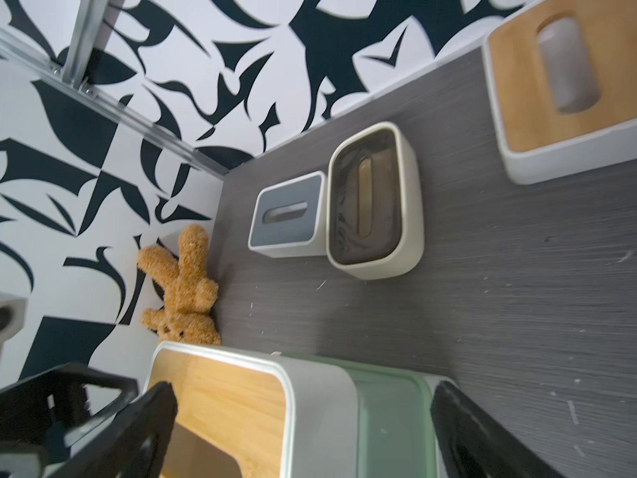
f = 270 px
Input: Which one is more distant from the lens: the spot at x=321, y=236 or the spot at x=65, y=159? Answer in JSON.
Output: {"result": "spot at x=65, y=159"}
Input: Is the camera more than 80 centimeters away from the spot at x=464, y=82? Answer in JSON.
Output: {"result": false}
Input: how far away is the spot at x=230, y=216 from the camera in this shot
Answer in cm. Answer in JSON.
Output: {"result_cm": 73.9}
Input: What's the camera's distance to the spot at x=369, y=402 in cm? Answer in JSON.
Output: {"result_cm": 16.9}
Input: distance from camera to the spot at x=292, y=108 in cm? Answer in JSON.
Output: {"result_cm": 60.4}
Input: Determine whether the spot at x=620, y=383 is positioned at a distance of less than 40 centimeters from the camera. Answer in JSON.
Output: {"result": true}
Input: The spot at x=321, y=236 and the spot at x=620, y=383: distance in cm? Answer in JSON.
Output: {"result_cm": 33.0}
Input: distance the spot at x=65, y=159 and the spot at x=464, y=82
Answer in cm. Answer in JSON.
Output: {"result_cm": 80.8}
